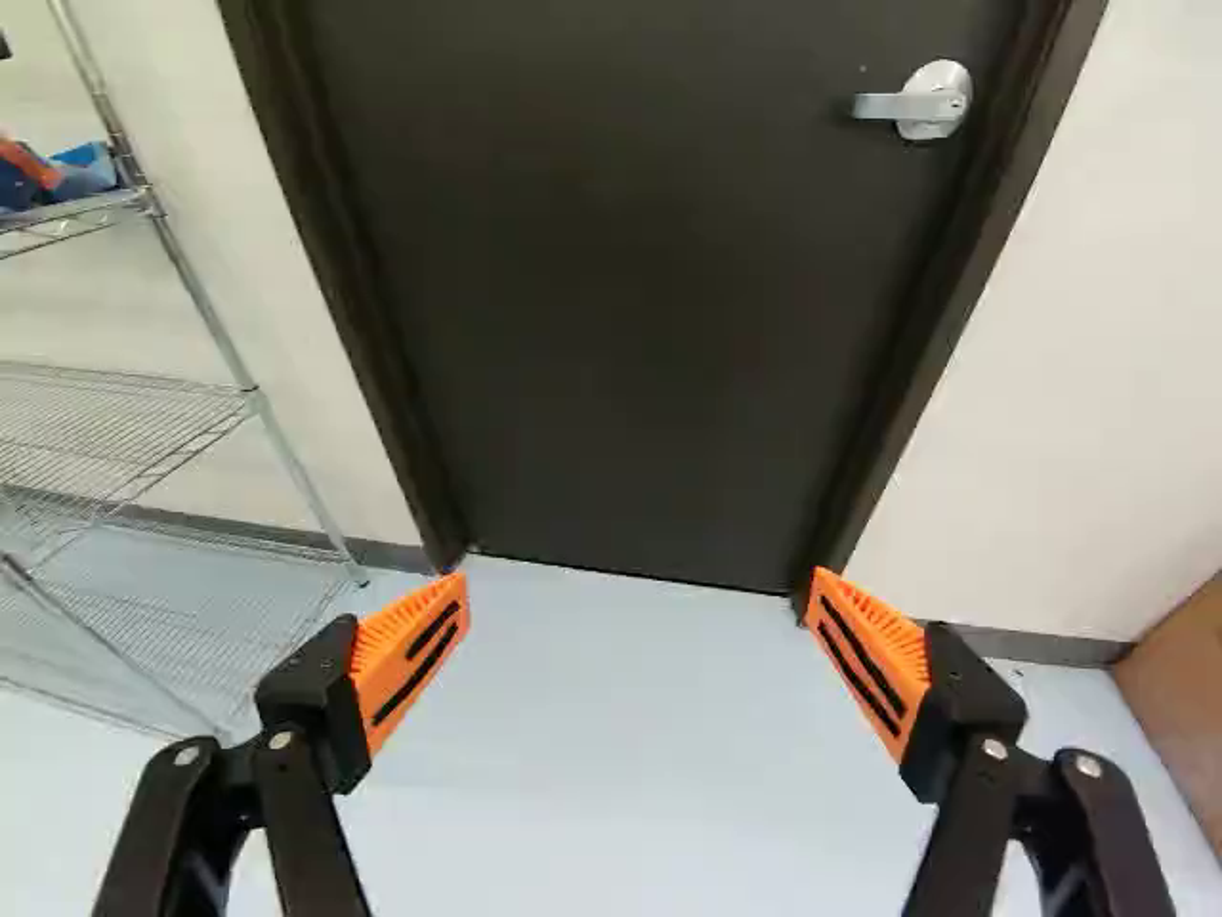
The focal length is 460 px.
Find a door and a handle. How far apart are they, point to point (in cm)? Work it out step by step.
Door: at (613, 287), depth ≈ 73.3 cm
Handle: at (919, 102), depth ≈ 53.0 cm
Difference across the image ≈ 39.4 cm
Depth difference = 73.3 − 53.0 = 20.3 cm
Straight-line distance = √(difference across the image² + depth difference²) = √(39.4² + 20.3²) = 44.3 cm
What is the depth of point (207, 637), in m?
1.02
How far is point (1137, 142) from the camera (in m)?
0.47
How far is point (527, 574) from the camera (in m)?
1.17
